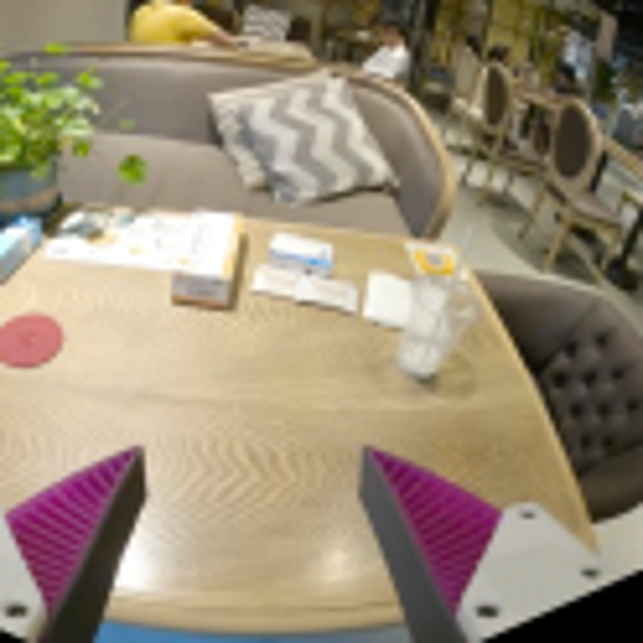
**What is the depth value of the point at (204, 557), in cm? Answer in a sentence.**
The camera is separated from the point at (204, 557) by 33.3 centimetres.

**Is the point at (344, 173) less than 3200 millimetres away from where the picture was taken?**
yes

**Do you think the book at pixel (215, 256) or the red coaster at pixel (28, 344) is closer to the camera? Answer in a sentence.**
Weighing the book at pixel (215, 256) against the red coaster at pixel (28, 344) for camera distance, the nearer is the red coaster.

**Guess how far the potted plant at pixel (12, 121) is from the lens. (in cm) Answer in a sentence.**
In this image, the depth of the potted plant at pixel (12, 121) is roughly 46.8 centimetres.

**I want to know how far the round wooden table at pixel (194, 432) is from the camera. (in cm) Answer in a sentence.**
Measured from the camera, the round wooden table at pixel (194, 432) is 42.5 centimetres away.

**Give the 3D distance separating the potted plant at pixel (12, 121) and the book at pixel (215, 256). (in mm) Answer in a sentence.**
The vector from the potted plant at pixel (12, 121) to the book at pixel (215, 256) has a length of 350 millimetres.

